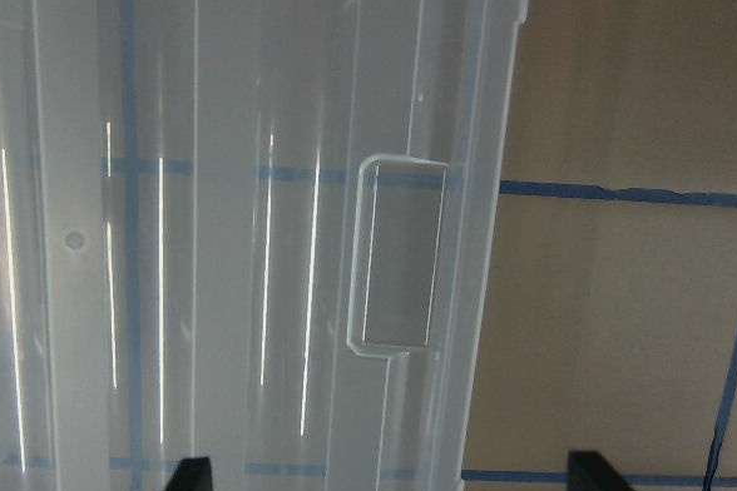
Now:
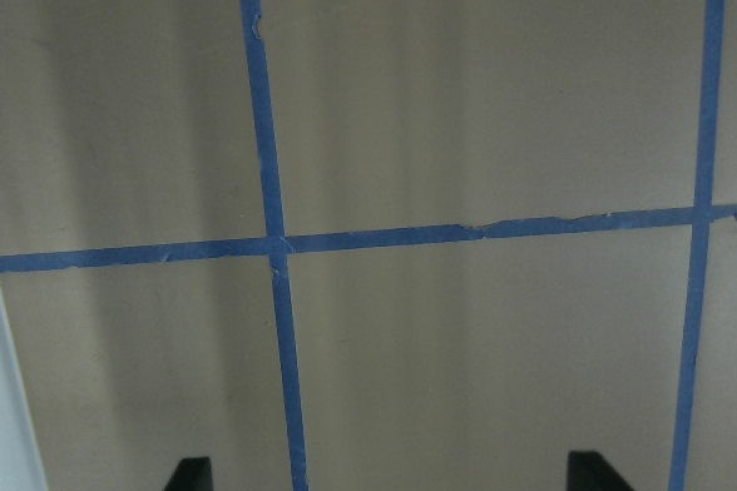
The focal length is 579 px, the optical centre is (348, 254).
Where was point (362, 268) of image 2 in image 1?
[522, 211]
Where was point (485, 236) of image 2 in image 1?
[617, 198]
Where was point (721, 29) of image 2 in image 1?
out of view
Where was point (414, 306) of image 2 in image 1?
[555, 246]
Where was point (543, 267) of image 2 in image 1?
[654, 228]
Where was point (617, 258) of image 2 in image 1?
[708, 228]
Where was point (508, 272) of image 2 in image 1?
[628, 228]
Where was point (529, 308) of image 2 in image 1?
[639, 259]
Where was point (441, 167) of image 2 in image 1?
[595, 141]
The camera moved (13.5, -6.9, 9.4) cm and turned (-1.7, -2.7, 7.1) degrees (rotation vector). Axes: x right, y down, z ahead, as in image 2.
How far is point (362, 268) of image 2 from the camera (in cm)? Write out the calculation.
Same point in image 1: (522, 211)
Lens distortion: small
Without the rotation = (522, 211) rotated by (1.7, 2.7, -7.1) degrees = (545, 170)
Parallax in x = 545 − 362 = 183 px
Pixels from centre = 545 − 348 = 197 px
Depth = (focal length × move right − pixels from centre × move ahead) ÷ parallax = (579 × 13.5 − 197 × 9.4) ÷ 183 = (7816.5 − 1851.8) ÷ 183 = 5964.7 ÷ 183 = 32.6 cm
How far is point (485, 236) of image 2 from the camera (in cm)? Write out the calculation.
Same point in image 1: (617, 198)
Lens distortion: small
Without the rotation = (617, 198) rotated by (1.7, 2.7, -7.1) degrees = (642, 144)
Parallax in x = 642 − 485 = 157 px
Pixels from centre = 642 − 348 = 294 px
Depth = (focal length × move right − pixels from centre × move ahead) ÷ parallax = (579 × 13.5 − 294 × 9.4) ÷ 157 = (7816.5 − 2763.6) ÷ 157 = 5052.9 ÷ 157 = 32.2 cm
